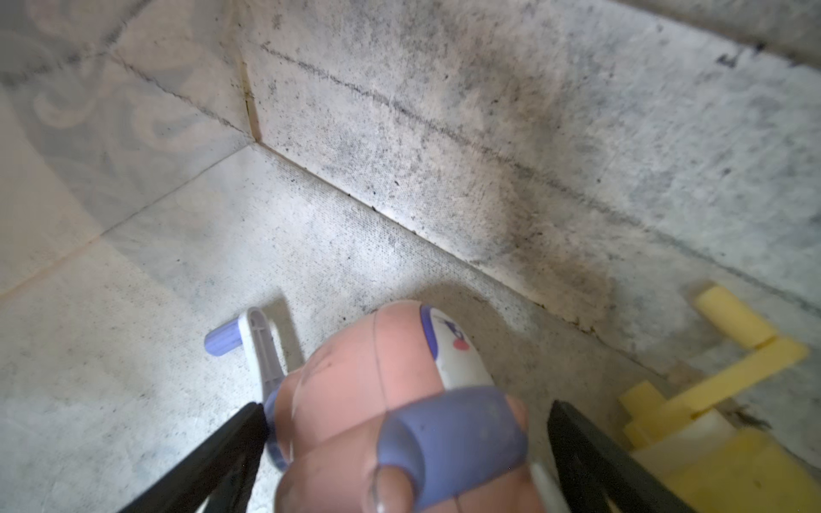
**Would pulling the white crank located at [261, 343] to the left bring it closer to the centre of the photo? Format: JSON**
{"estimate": "no"}

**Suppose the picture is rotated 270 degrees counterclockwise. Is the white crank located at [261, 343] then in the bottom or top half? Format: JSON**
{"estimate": "top"}

